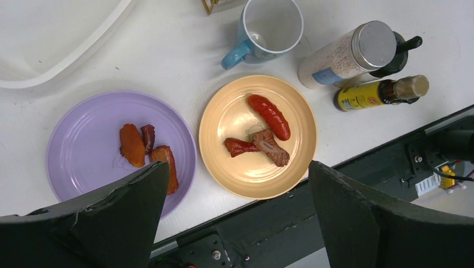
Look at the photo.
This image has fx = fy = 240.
1. If the camera pans left, does the purple plate @ (86, 164) leave the frame later or earlier than whatever is at the centre right now?
Later.
2. If image x increased to the left instead, would the x of the yellow-labelled bottle @ (384, 92) minus the x of the blue mug be positive or negative?
Negative.
3. If this photo were flipped upside down, would the yellow-labelled bottle @ (384, 92) appear above the blue mug?
Yes.
4. If the robot finishes with the yellow-labelled bottle @ (384, 92) and moves on to the blue mug, is its sideways motion in the image to the right or left?
Left.
5. Suppose the planner mirrors the frame horizontally. Which side, left or right, holds the purple plate @ (86, 164)?
Right.
